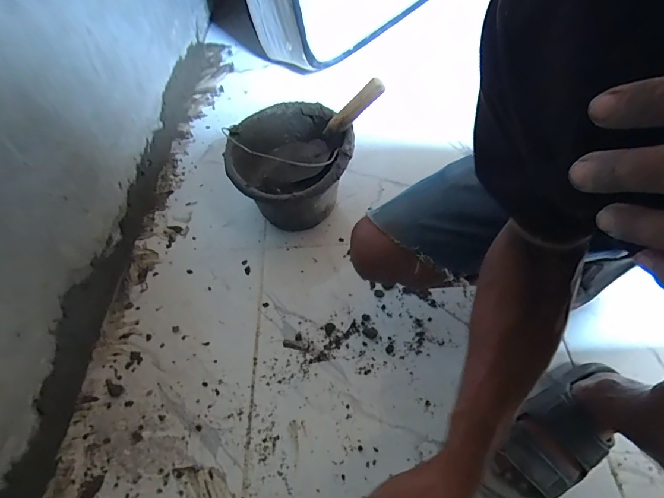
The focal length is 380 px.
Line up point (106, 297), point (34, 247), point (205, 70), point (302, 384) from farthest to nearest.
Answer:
point (205, 70), point (106, 297), point (302, 384), point (34, 247)

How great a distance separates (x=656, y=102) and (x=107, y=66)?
32.56 inches

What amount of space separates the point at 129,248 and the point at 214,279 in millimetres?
193

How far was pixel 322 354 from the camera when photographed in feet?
2.056

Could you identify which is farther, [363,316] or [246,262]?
[246,262]

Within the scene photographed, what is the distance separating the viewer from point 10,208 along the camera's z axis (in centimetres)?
46.4

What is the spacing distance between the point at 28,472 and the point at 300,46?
99.5cm

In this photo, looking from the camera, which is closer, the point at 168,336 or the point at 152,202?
the point at 168,336

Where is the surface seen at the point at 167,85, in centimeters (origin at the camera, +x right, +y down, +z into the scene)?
(-40.0, -39.6, 92.3)

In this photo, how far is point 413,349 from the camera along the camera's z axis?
62.4 centimetres

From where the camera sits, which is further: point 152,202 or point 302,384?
point 152,202

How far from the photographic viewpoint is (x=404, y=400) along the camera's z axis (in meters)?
0.582

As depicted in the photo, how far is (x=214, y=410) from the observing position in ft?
1.913

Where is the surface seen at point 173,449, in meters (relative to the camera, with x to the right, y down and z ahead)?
(-0.230, 0.290, 0.557)

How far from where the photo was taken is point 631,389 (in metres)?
0.457

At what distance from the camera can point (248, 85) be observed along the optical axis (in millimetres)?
1069

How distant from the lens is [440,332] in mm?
638

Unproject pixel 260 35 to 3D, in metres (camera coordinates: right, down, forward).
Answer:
(-0.194, -0.580, 1.028)

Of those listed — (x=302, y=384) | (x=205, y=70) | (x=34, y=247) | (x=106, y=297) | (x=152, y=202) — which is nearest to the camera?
(x=34, y=247)

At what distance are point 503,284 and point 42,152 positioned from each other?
0.590 meters

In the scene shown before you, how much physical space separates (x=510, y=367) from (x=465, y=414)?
2.34 inches

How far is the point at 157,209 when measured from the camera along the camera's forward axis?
0.799m

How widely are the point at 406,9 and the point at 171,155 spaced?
860 mm
